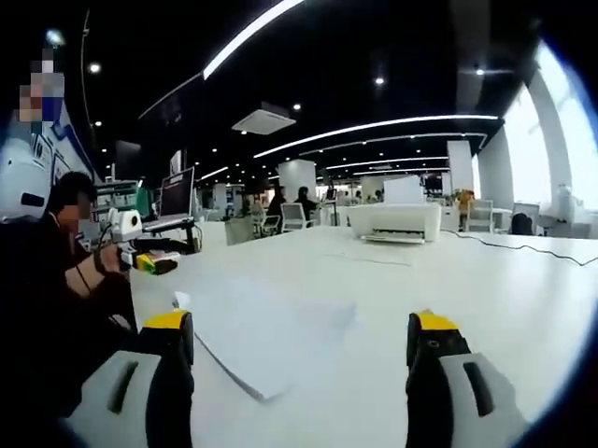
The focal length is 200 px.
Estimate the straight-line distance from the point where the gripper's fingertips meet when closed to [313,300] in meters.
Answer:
0.235

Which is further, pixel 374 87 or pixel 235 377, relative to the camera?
pixel 374 87

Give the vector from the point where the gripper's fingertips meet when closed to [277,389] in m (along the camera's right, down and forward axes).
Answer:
(-0.033, 0.107, 0.017)

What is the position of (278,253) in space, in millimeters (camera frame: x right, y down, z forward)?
(-76, 99, 717)

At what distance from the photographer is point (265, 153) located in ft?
17.670

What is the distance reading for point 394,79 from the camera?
2.243 m

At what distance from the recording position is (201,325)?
25.6cm

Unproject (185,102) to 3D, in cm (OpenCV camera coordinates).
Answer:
(-55.5, -60.4, 69.4)

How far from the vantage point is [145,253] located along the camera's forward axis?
330 millimetres

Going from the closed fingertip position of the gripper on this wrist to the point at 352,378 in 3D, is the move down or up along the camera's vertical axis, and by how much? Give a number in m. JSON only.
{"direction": "down", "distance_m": 0.102}

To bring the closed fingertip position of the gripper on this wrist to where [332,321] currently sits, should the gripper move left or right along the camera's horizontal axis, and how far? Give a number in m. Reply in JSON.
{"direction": "right", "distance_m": 0.038}

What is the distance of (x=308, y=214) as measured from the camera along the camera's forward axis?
3499mm

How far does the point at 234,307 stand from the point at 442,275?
457 millimetres

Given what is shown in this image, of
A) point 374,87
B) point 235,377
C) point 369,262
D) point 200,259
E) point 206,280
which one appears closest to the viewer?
point 235,377

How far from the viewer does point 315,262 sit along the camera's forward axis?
58.3cm

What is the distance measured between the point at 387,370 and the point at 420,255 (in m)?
0.489

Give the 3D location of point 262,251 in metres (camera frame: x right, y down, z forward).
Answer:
(-0.147, 0.098, 0.756)

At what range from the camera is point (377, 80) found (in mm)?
2033

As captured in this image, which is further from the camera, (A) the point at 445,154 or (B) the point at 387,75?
(A) the point at 445,154

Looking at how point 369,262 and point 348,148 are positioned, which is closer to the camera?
point 369,262

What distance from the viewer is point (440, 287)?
12.42 inches

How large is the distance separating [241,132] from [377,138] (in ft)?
11.991

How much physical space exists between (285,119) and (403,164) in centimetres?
400.9

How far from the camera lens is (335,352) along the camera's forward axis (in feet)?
0.656

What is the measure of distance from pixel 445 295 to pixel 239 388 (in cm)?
36.5

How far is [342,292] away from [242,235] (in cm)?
534.2

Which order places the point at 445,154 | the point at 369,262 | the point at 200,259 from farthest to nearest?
the point at 445,154 → the point at 200,259 → the point at 369,262
